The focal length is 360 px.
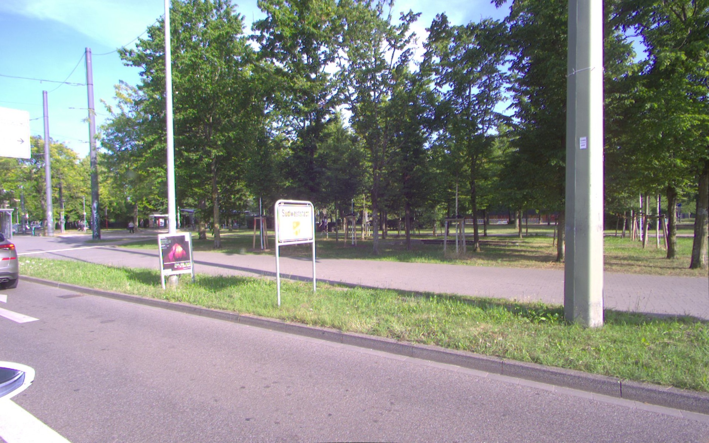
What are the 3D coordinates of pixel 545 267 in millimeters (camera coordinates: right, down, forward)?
(4935, 975, 9392)

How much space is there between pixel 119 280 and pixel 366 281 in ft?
21.0

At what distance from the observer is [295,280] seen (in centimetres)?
825

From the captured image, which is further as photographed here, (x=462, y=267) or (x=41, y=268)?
(x=41, y=268)

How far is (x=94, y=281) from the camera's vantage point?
931cm

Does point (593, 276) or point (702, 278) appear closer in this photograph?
point (593, 276)

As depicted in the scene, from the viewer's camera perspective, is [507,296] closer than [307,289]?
Yes

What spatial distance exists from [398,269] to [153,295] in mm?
5635

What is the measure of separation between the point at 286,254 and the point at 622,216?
10.7 metres

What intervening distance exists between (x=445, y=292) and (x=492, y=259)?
5116 millimetres

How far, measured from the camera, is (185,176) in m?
16.9

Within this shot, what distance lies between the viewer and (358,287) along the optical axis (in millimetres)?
7363

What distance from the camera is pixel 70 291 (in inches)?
350

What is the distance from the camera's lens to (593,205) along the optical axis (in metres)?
4.54

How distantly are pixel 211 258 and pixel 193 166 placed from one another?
20.1ft

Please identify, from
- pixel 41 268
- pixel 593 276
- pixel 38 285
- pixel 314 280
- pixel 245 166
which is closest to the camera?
pixel 593 276

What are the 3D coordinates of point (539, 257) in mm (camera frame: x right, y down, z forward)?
(6108, 926, 11982)

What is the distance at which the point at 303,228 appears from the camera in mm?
6612

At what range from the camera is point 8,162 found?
3871 centimetres

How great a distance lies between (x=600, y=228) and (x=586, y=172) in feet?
2.26

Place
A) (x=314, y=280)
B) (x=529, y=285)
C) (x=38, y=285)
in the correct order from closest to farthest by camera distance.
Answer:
(x=529, y=285) < (x=314, y=280) < (x=38, y=285)

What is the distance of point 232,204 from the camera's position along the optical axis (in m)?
20.1

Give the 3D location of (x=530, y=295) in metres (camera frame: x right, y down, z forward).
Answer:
(3.08, 1.14, 6.38)
